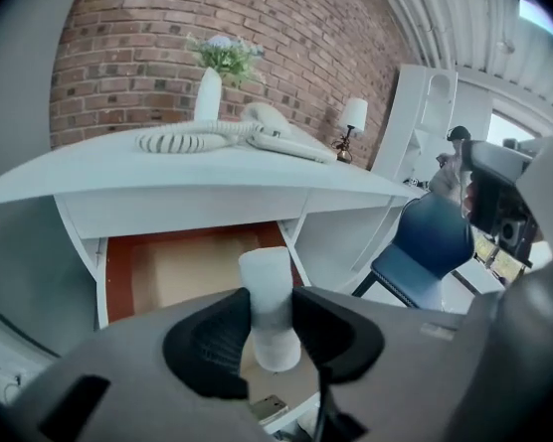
Range to the vase in millimetres? Leave out the unit.
=> 325
What distance is pixel [310, 84] from the camera at in millimetres? Leave out the unit.
=> 631
